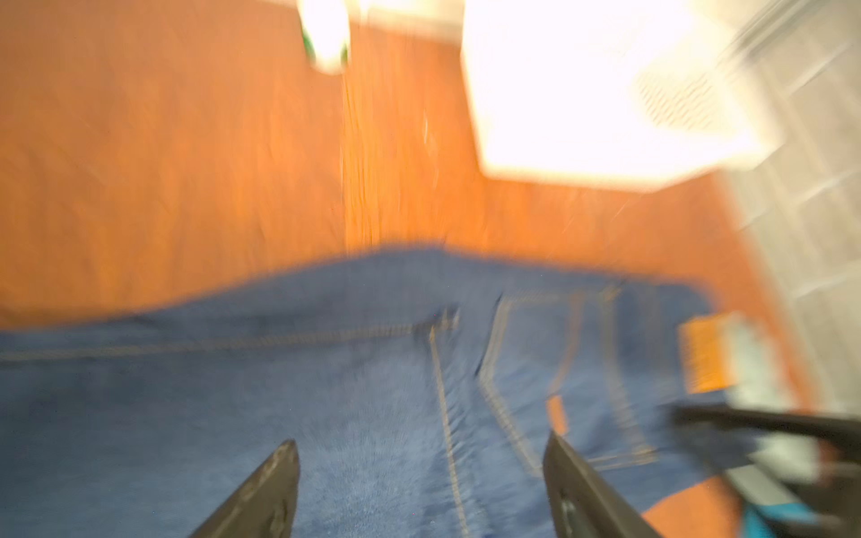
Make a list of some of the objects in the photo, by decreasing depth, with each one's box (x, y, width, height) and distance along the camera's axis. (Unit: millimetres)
- white plastic box: [461, 0, 318, 191]; 504 mm
- white bottle: [298, 0, 52, 74]; 340 mm
- blue denim jeans: [0, 250, 710, 288]; 264 mm

